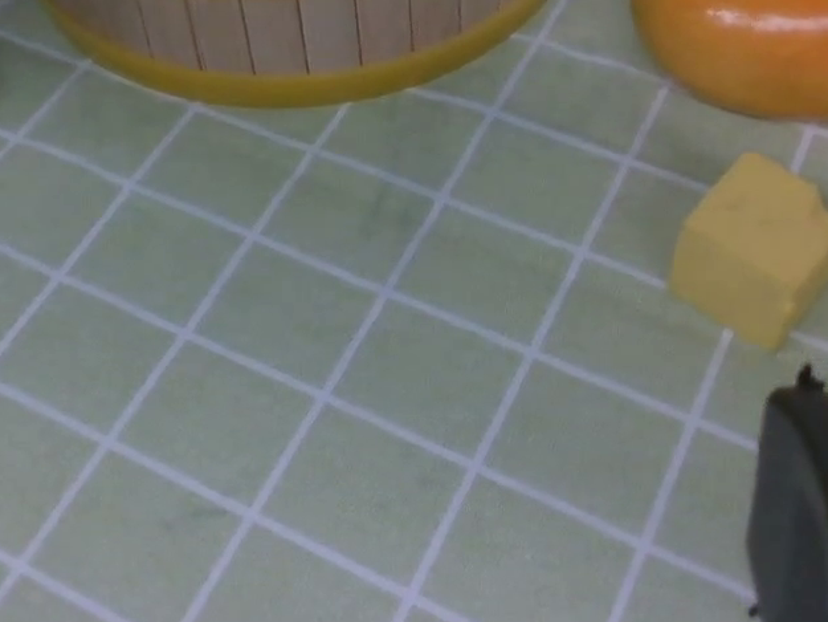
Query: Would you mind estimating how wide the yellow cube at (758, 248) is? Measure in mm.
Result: around 41 millimetres
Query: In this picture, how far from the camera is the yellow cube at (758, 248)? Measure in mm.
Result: around 330 millimetres
